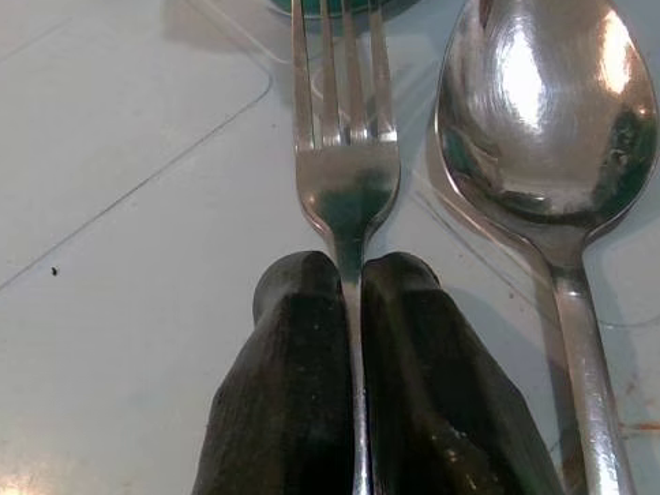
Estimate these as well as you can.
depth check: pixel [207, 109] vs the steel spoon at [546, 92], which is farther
pixel [207, 109]

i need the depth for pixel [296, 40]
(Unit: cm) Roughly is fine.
15 cm

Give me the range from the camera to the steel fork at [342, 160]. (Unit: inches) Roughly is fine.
5 in

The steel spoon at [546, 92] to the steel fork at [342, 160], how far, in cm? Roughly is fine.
4 cm

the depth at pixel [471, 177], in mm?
112 mm

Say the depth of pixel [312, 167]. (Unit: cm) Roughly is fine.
13 cm

